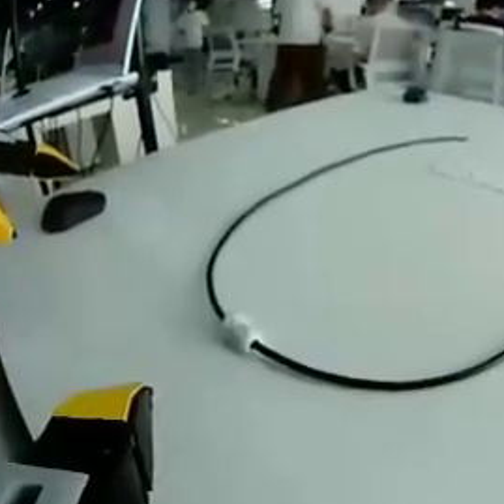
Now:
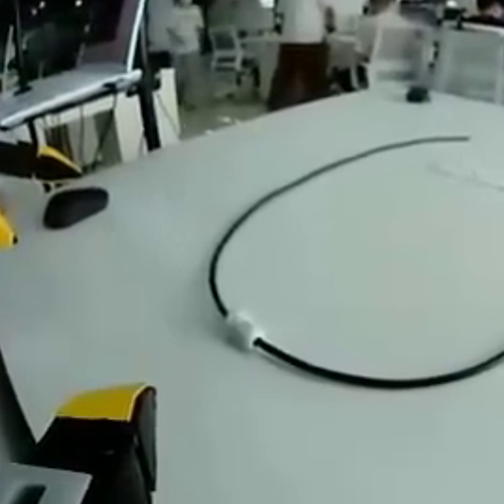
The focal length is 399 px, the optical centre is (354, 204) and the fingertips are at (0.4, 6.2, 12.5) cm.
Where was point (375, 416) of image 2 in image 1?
[373, 418]
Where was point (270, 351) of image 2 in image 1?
[268, 354]
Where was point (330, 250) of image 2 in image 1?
[325, 252]
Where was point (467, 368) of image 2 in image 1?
[465, 369]
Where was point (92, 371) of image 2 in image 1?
[89, 372]
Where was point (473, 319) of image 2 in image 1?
[465, 321]
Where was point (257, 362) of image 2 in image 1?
[254, 365]
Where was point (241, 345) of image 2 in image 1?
[238, 348]
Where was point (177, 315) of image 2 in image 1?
[173, 318]
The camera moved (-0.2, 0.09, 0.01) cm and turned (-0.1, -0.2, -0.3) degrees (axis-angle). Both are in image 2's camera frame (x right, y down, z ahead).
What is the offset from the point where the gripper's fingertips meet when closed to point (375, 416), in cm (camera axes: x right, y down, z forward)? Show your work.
Match in image 1: (373, 418)
Lens distortion: too large to triangulate
Estimated depth ≈ 21.9 cm
Right of the camera ≈ 1.3 cm
Down from the camera ≈ 13.0 cm
Offset = (right, down, depth) − fingertips = (1.3, 13.0, 21.9) − (0.4, 6.2, 12.5) = (0.9, 6.8, 9.4) cm
Between the fingers? no
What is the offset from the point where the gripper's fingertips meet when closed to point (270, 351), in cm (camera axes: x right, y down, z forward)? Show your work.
Match in image 1: (268, 354)
Lens distortion: too large to triangulate
Estimated depth ≈ 26.3 cm
Right of the camera ≈ -5.9 cm
Down from the camera ≈ 10.3 cm
Offset = (right, down, depth) − fingertips = (-5.9, 10.3, 26.3) − (0.4, 6.2, 12.5) = (-6.3, 4.1, 13.8) cm
Between the fingers? no
